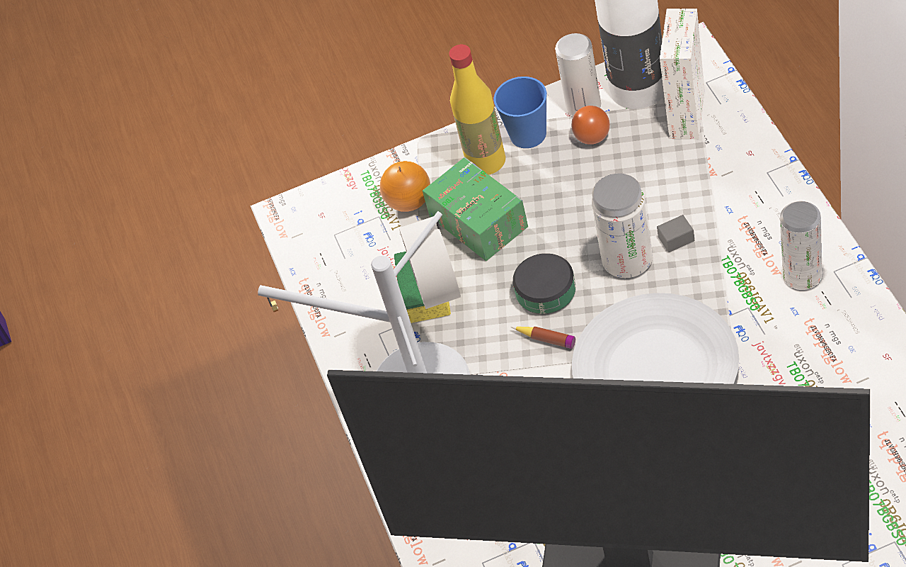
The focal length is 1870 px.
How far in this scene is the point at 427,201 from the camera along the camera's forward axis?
8.836 feet

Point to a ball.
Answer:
(590, 125)

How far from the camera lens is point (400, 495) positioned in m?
2.236

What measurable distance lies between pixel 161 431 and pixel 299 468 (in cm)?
28.3

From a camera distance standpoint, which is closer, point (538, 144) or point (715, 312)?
point (715, 312)

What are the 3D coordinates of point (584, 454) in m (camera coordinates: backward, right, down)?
(-2.094, 0.147, 0.191)

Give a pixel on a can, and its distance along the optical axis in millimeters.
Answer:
(544,283), 2576 millimeters

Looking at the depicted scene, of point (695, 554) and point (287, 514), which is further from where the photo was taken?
point (287, 514)

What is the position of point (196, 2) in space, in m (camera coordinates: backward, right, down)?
(-4.077, -0.560, -0.612)

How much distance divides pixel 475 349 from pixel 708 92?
55.2cm

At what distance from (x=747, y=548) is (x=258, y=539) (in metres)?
1.236

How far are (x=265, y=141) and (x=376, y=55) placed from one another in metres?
0.303

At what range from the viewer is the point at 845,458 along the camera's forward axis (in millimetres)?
2015

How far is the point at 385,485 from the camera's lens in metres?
2.224

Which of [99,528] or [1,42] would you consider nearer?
[99,528]

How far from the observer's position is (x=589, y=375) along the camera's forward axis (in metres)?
2.499

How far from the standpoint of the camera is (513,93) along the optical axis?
2.764 metres

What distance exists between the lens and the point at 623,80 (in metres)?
2.741

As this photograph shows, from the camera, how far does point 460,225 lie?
264.9 cm
